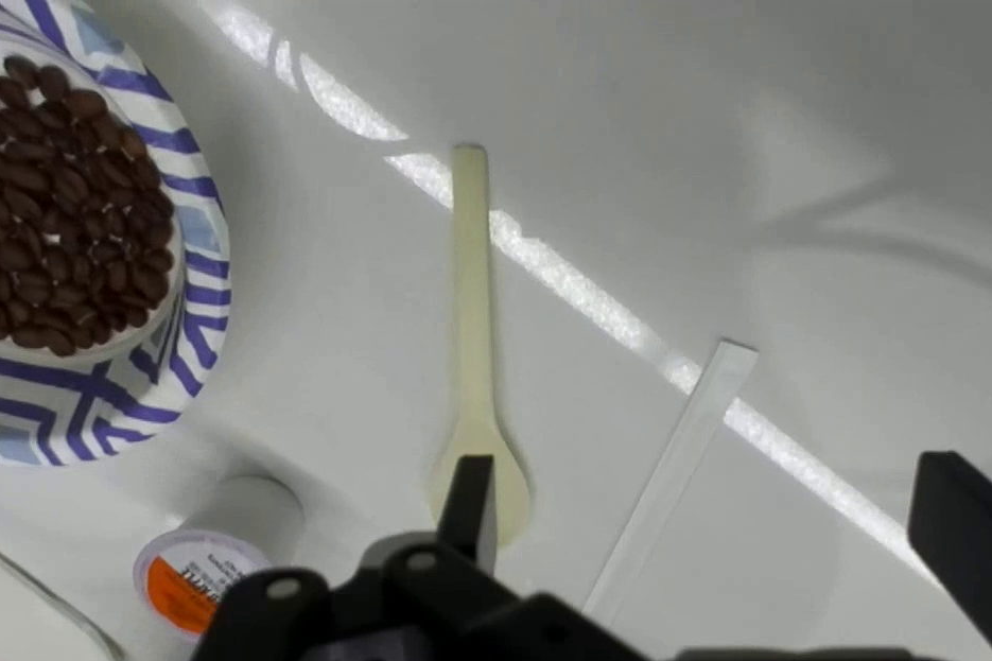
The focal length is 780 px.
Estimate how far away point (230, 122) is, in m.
0.237
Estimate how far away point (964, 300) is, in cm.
26.0
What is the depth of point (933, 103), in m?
0.233
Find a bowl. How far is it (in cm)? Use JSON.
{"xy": [1, 404], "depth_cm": 25.4}
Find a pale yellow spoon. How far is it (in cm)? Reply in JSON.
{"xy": [477, 438], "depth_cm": 28.5}
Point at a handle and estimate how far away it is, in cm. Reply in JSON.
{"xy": [468, 155], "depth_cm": 24.0}
